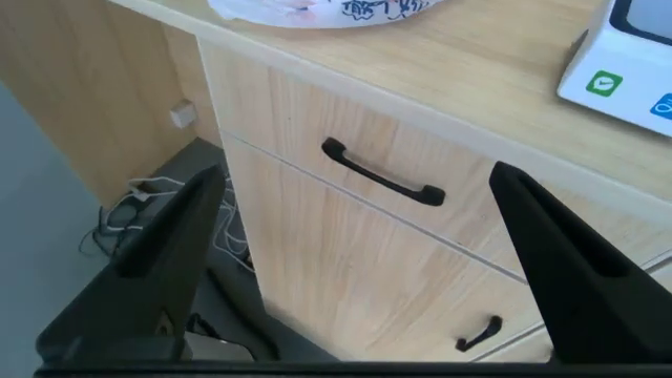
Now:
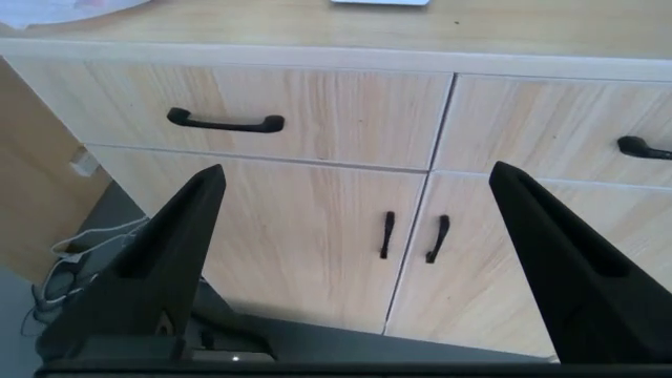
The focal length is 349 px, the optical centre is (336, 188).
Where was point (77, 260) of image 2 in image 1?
[143, 200]
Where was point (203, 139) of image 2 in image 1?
[342, 175]
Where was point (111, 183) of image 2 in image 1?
[198, 140]
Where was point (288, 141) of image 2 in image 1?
[433, 214]
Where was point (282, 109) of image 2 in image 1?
[450, 187]
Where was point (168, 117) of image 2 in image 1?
[322, 145]
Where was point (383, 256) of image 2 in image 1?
[461, 348]
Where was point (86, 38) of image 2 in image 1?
[285, 48]
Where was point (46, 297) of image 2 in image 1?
[109, 223]
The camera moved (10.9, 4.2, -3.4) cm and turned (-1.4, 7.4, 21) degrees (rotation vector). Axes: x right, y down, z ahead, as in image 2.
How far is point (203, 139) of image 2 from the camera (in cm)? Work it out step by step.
In image 1: (342, 175)
Lens distortion: small
With the camera's turn undone = (342, 175) rotated by (1.4, -7.4, -21) degrees = (291, 173)
Parallax in x = 291 - 203 = 88 px
Pixels from centre = 291 - 336 = -45 px
Depth = (focal length × move right - pixels from centre × move ahead) / parallax = (349 × 10.9 - (-45) × (-3.4)) / 88 = (3804.1 - 153) / 88 = 3651.1 / 88 = 41.5 cm
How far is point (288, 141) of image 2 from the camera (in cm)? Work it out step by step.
In image 1: (433, 214)
Lens distortion: small
With the camera's turn undone = (433, 214) rotated by (1.4, -7.4, -21) degrees = (388, 178)
Parallax in x = 388 - 288 = 100 px
Pixels from centre = 388 - 336 = 52 px
Depth = (focal length × move right - pixels from centre × move ahead) / parallax = (349 × 10.9 - 52 × (-3.4)) / 100 = (3804.1 - (-176.8)) / 100 = 3980.9 / 100 = 39.8 cm
